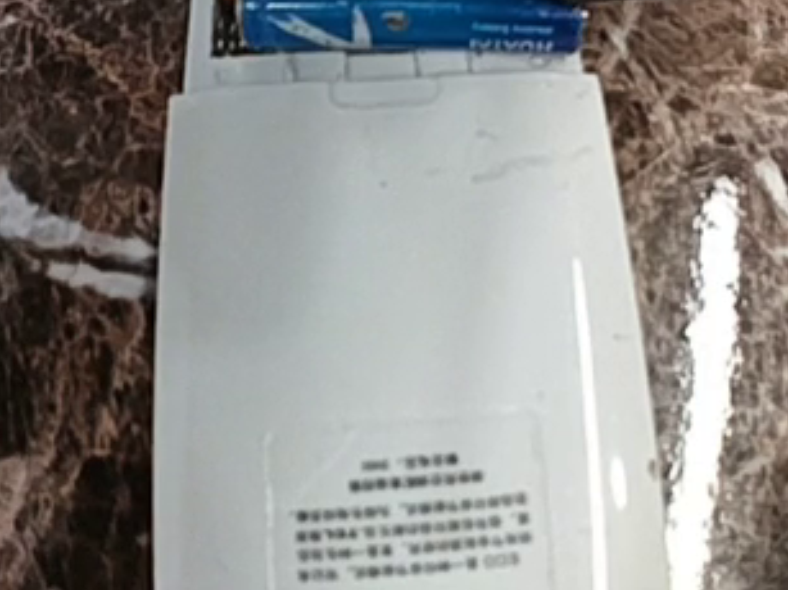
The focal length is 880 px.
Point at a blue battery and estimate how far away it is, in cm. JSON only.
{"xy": [293, 8], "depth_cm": 11.0}
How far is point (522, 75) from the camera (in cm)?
10.7
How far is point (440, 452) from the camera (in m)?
0.089
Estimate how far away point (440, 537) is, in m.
0.085
